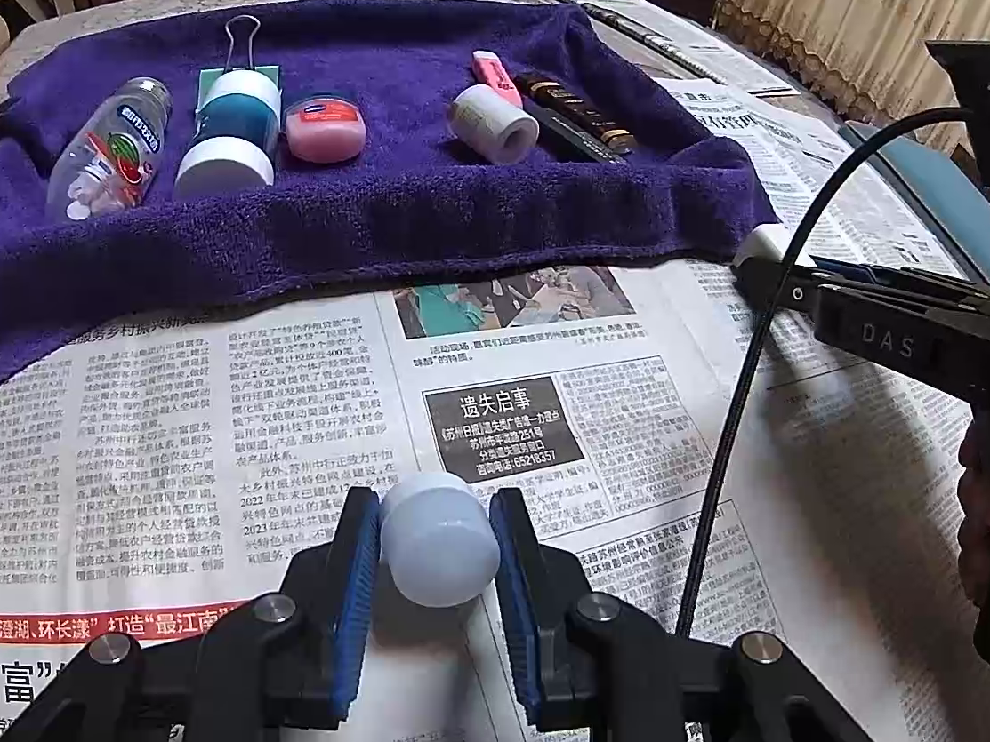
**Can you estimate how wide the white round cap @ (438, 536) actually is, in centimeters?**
About 2.2 cm.

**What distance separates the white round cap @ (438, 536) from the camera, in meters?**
About 0.101 m.

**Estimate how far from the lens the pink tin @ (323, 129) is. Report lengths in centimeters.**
About 20.5 cm.

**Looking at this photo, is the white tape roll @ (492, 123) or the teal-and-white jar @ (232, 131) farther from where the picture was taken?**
The white tape roll.

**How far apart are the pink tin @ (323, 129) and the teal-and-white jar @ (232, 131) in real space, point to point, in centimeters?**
About 4.5 cm.

